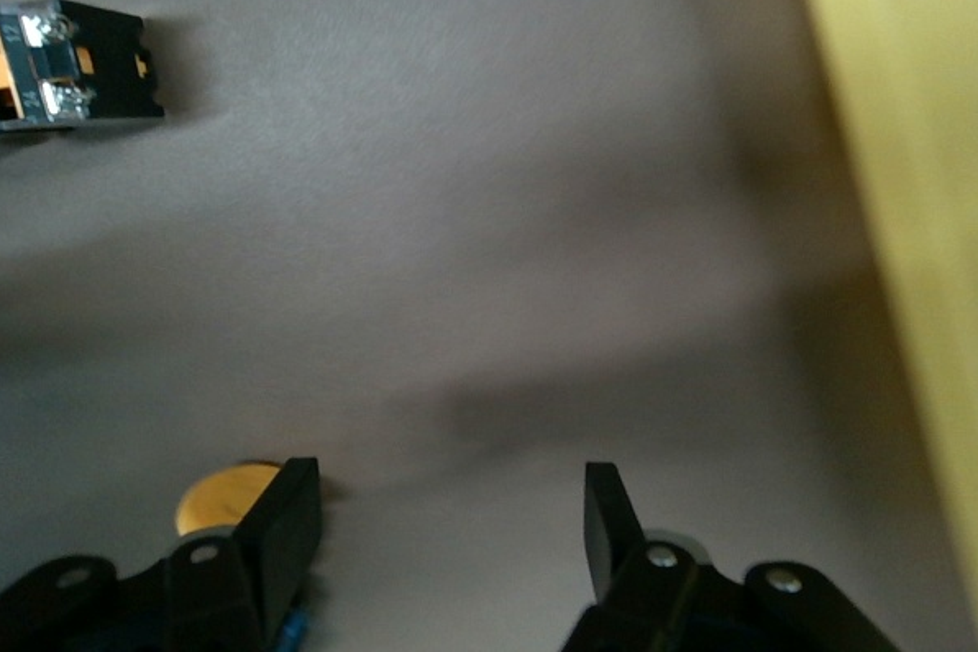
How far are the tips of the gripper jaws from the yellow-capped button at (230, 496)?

Measured from the fingertips, the yellow-capped button at (230, 496) is 8.0 centimetres away.

